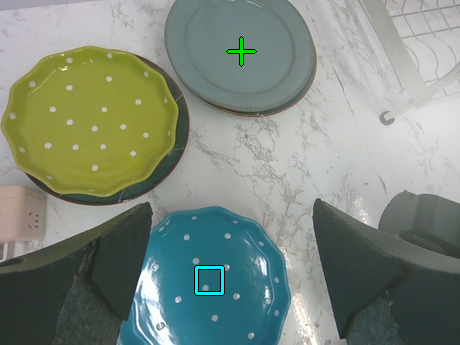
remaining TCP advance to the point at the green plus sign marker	326 millimetres
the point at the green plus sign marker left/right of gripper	right
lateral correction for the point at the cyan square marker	left: 27 millimetres
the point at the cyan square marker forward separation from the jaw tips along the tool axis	32 millimetres
